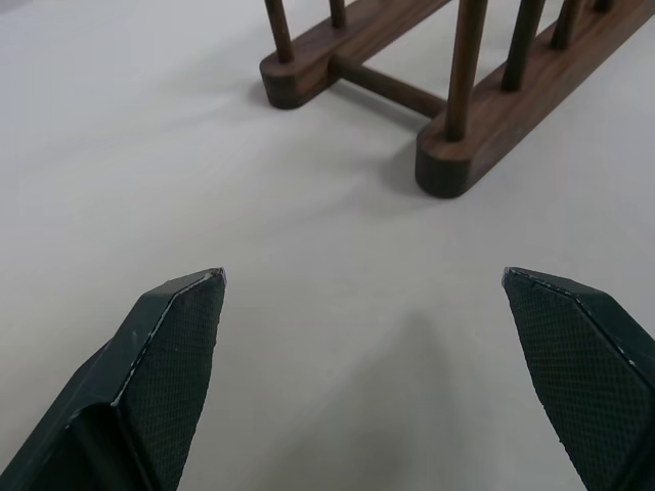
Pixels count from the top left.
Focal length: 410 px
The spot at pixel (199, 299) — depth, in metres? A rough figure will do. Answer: 0.09 metres.
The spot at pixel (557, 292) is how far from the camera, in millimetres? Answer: 79 millimetres, roughly.
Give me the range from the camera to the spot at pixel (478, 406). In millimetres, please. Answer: Estimated at 102 millimetres.
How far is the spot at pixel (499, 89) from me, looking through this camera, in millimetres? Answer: 159 millimetres.
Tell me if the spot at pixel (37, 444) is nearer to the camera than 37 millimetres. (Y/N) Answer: N.
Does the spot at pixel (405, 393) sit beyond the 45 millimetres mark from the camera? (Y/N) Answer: Y.
